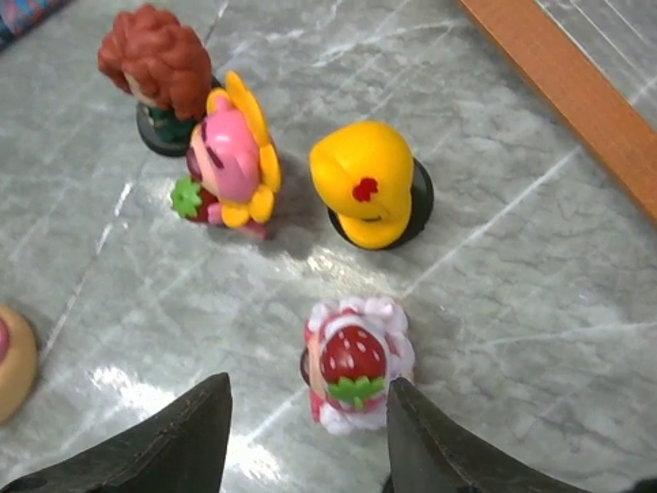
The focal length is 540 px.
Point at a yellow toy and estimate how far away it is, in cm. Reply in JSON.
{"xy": [369, 184], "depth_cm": 18.1}
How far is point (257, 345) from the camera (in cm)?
24.2
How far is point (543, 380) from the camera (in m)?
0.22
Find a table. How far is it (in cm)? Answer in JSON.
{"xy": [151, 388], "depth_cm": 24.9}
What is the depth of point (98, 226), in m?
0.26
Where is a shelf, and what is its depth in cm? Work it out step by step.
Pixel: (614, 130)
Opposite edges: (604, 165), (648, 125)
Size in pixels = √((648 − 604)² + (165 − 125)²) = 59 px
Real size ≈ 2.1 cm
Distance from the camera = focal length × real size ÷ size in pixels = 540 × 2.1 ÷ 59 = 19.2 cm
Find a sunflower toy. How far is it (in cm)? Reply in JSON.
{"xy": [230, 164], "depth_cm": 19.8}
